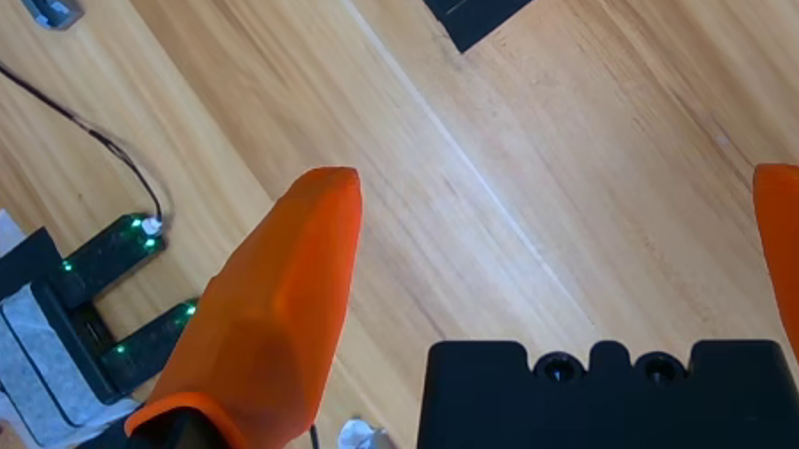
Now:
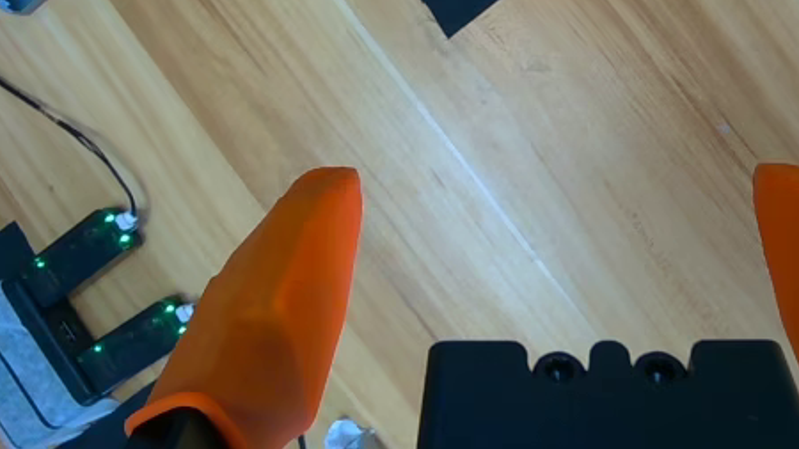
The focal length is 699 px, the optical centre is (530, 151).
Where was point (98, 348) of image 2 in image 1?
[120, 349]
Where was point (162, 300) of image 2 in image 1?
[184, 303]
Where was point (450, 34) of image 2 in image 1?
[463, 50]
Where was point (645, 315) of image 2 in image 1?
[646, 316]
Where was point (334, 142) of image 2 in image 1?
[351, 151]
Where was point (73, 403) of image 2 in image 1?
[96, 402]
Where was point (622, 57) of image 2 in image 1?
[625, 72]
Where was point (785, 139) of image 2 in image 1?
[779, 149]
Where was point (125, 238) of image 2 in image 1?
[150, 243]
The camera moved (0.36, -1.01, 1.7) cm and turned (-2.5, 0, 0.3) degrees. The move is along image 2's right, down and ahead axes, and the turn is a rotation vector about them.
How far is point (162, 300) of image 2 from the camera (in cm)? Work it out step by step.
In image 1: (184, 303)
Lens distortion: small
With the camera's turn undone = (184, 303) rotated by (2.5, 0, -0.3) degrees = (188, 273)
Parallax in y = 273 - 300 = -27 px
Pixels from centre = 273 - 151 = 122 px
Depth = (focal length * move down - pixels from centre * move ahead) / parallax = (699 * (-1.01) - 122 * 1.7) / (-27) = (-705.99 - 207.4) / (-27) = -913.39 / (-27) = 33.8 cm
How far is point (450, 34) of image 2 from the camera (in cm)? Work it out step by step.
In image 1: (463, 50)
Lens distortion: small
With the camera's turn undone = (463, 50) rotated by (2.5, 0, -0.3) degrees = (462, 19)
Parallax in y = 19 - 34 = -15 px
Pixels from centre = 19 - 151 = -132 px
Depth = (focal length * move down - pixels from centre * move ahead) / parallax = (699 * (-1.01) - (-132) * 1.7) / (-15) = (-705.99 - (-224.4)) / (-15) = -481.59 / (-15) = 32.1 cm
